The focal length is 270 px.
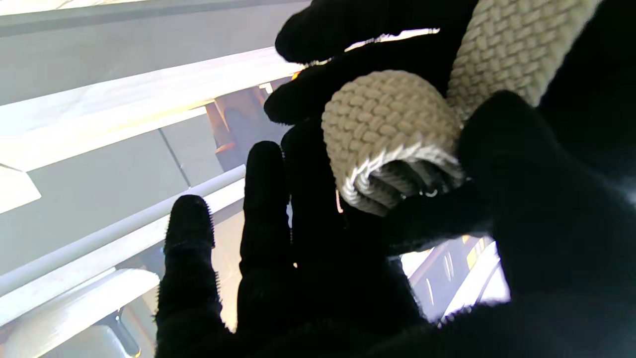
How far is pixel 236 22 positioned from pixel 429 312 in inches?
30.53

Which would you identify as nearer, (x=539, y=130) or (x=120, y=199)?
(x=539, y=130)

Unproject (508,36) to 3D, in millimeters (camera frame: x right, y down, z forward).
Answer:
(62, -47, 88)

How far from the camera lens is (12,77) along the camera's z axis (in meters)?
0.274

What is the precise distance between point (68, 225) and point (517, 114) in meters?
0.401

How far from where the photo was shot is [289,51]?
100 mm

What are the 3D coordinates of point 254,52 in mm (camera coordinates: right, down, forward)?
(-99, -198, 425)

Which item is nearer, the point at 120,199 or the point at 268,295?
the point at 268,295

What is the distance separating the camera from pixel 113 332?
0.314 m

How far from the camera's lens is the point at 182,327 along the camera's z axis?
0.092 meters

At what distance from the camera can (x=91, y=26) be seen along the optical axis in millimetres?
311

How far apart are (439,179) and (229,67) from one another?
1.276 feet

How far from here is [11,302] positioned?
0.266 metres

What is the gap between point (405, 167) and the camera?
90mm

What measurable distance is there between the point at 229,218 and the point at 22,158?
0.229m

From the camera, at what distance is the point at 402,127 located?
3.07 inches

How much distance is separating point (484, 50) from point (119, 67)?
38.9cm

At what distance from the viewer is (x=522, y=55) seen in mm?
86

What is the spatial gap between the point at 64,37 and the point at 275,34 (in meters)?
0.271

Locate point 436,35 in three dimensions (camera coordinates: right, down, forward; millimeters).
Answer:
(48, -59, 110)

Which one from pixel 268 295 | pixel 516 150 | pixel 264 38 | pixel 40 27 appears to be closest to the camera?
pixel 516 150

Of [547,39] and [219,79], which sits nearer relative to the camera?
[547,39]

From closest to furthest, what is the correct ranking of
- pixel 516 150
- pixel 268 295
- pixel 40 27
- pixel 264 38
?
1. pixel 516 150
2. pixel 268 295
3. pixel 40 27
4. pixel 264 38
